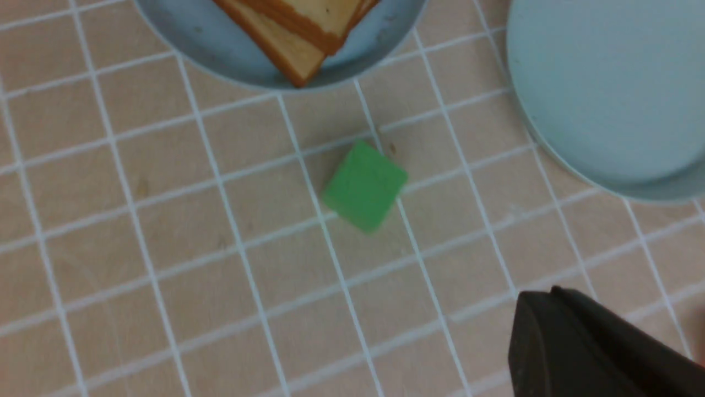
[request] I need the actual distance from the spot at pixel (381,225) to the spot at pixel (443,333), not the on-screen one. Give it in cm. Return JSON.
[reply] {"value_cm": 7.3}
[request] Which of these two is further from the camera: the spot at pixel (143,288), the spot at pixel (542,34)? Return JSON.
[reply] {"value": "spot at pixel (542,34)"}
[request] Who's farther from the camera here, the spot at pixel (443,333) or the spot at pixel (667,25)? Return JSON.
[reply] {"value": "spot at pixel (667,25)"}
